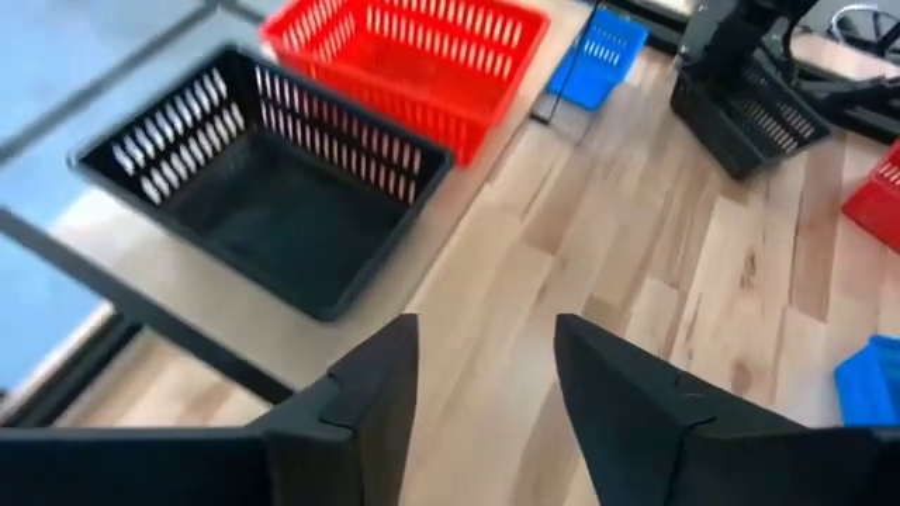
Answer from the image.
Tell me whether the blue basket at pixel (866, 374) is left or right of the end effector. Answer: Right.
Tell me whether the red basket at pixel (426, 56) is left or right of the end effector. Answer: Left.
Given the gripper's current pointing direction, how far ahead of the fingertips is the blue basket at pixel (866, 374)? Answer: The blue basket at pixel (866, 374) is 22.7 centimeters ahead.
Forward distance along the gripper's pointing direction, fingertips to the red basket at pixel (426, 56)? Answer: Estimated 28.6 centimeters.
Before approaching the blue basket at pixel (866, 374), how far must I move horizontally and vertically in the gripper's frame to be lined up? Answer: Aligning the claw with the blue basket at pixel (866, 374) in the gripper frame takes 33.7 centimeters right and 16.7 centimeters down.
